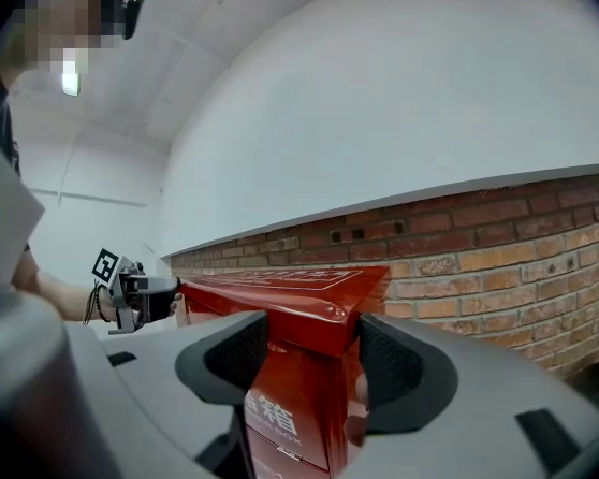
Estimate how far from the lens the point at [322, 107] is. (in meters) 0.413 meters
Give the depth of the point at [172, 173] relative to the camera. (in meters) 1.613 meters
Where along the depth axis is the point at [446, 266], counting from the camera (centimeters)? 32.3 centimeters
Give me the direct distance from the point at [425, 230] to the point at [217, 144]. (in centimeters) 110.5 centimeters
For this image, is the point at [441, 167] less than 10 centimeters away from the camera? No
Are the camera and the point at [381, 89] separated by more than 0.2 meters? Yes
